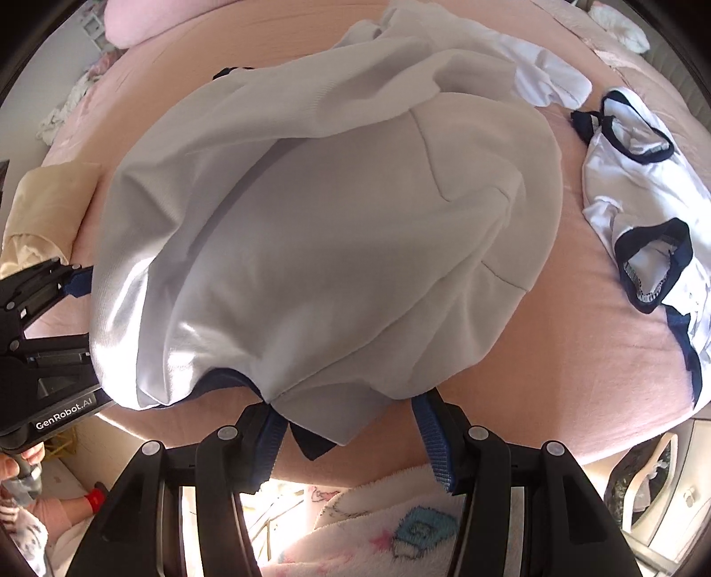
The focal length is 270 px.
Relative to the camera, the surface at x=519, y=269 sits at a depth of 97 mm.
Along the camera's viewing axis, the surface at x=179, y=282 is 93 mm out.
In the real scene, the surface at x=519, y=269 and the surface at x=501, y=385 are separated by 72 mm, point to point.
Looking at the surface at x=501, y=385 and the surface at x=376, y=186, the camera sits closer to the surface at x=376, y=186.
